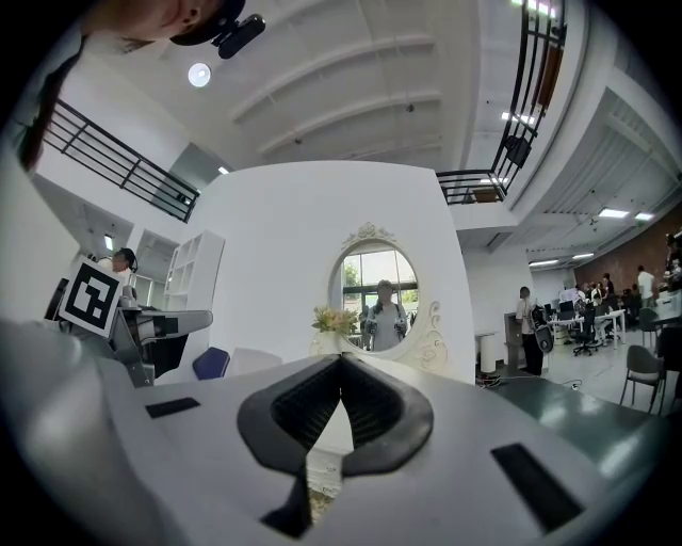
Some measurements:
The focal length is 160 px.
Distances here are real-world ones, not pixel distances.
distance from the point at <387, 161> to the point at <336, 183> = 4.87 metres
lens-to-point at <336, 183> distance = 1.08 metres
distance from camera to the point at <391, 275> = 0.78 metres
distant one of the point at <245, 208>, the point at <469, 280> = the point at <469, 280>
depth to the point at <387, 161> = 4.55 metres
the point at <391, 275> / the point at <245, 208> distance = 1.61 metres
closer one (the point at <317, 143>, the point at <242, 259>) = the point at <242, 259>
